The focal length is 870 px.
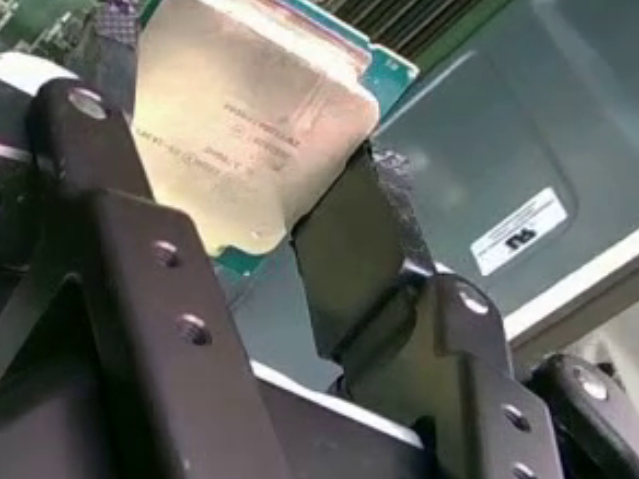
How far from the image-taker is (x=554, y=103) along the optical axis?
0.962ft

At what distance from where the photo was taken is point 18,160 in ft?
0.329

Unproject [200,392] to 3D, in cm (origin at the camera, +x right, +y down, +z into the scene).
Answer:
(-1.0, 1.3, 7.2)

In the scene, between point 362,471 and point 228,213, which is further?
point 228,213

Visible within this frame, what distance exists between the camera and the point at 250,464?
6.9cm

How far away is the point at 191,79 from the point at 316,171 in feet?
0.091

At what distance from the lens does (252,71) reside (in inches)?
5.57

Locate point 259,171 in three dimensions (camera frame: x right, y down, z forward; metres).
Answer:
(-0.011, -0.012, 0.151)

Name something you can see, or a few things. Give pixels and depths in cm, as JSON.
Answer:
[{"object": "cpu", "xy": [248, 132], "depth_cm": 14.7}]

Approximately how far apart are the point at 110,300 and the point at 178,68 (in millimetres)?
70

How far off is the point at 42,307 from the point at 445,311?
0.055 metres

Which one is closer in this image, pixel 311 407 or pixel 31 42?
pixel 311 407

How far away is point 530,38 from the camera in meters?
0.325

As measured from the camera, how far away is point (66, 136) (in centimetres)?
10.0

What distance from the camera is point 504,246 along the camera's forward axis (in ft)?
0.893

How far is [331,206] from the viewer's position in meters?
0.155

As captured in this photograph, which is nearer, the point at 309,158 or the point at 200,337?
the point at 200,337

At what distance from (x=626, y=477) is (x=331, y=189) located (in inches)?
2.66
